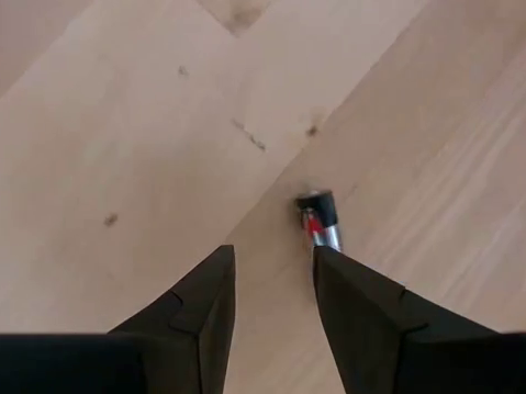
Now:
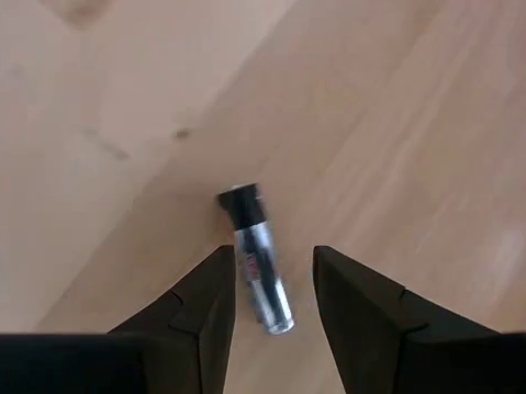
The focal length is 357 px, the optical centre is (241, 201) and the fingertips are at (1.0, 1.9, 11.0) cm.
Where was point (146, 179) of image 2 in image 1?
[279, 170]
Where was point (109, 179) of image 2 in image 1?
[249, 167]
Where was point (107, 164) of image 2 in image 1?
[247, 155]
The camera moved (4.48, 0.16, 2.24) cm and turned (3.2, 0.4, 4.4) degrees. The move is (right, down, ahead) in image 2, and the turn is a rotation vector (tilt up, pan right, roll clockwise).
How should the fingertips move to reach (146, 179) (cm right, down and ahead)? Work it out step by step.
Match in image 1: (279, 170)
Lens distortion: small
Corrected for the turn = (279, 170) rotated by (-3.2, -0.4, -4.4) degrees = (275, 187)
Disparity in x = 275 - 146 = 129 px
Pixels from centre = 275 - 241 = 34 px
Depth = (focal length * move right - pixels from centre * move ahead) / disparity = (357 * 4.48 - 34 * 2.24) / 129 = (1599.36 - 76.16) / 129 = 1523.2 / 129 = 11.8 cm
Right of the camera = (x - centre x) * depth / focal length = (146 - 241) * 11.8 / 357 = -3.1 cm
Down from the camera = (y - centre y) * depth / focal length = (179 - 201) * 11.8 / 357 = -0.7 cm
From the fingertips = (right, down, depth) - fingertips = (-3.1, -0.7, 11.8) - (1.0, 1.9, 11.0) = (-4.1, -2.6, 0.8) cm
Between the fingers? no
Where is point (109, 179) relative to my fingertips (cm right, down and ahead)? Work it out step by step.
Match in image 1: (249, 167)
Lens distortion: small
Corrected for the turn = (249, 167) rotated by (-3.2, -0.4, -4.4) degrees = (245, 187)
Disparity in x = 245 - 109 = 136 px
Pixels from centre = 245 - 241 = 4 px
Depth = (focal length * move right - pixels from centre * move ahead) / disparity = (357 * 4.48 - 4 * 2.24) / 136 = (1599.36 - 8.96) / 136 = 1590.4 / 136 = 11.7 cm
Right of the camera = (x - centre x) * depth / focal length = (109 - 241) * 11.7 / 357 = -4.3 cm
Down from the camera = (y - centre y) * depth / focal length = (179 - 201) * 11.7 / 357 = -0.7 cm
From the fingertips = (right, down, depth) - fingertips = (-4.3, -0.7, 11.7) - (1.0, 1.9, 11.0) = (-5.3, -2.6, 0.7) cm
Between the fingers? no
